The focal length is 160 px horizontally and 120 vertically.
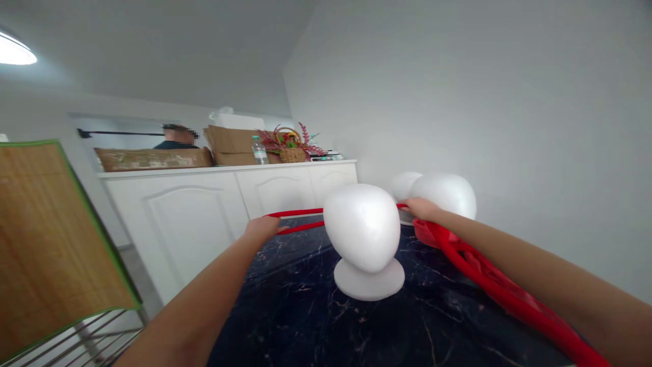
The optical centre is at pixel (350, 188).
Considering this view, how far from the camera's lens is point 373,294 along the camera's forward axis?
31.6 centimetres

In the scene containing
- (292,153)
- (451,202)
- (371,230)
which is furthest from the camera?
(292,153)

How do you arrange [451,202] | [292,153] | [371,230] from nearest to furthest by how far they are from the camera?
1. [371,230]
2. [451,202]
3. [292,153]

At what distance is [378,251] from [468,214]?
0.328 metres

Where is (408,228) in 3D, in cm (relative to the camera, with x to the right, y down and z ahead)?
(24.2, 21.9, 66.4)

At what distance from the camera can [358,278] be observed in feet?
1.130

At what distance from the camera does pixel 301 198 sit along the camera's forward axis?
102.1cm

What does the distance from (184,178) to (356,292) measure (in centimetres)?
90.0

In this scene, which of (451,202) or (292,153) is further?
(292,153)

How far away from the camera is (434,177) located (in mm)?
496

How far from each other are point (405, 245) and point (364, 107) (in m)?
1.178

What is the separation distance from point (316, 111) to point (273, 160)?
2.816ft

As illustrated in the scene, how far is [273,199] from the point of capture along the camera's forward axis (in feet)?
3.046

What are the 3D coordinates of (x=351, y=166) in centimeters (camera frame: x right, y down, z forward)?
(0.6, -22.7, 122.5)

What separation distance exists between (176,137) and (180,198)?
145.1 cm

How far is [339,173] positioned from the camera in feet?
3.769

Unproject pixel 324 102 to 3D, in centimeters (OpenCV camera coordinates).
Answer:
(-22.7, -98.2, 138.8)

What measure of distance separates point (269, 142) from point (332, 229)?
937 millimetres

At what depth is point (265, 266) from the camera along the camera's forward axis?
47.1cm

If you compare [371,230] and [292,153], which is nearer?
[371,230]

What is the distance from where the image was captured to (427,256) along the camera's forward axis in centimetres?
44.6

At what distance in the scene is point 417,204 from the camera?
392mm
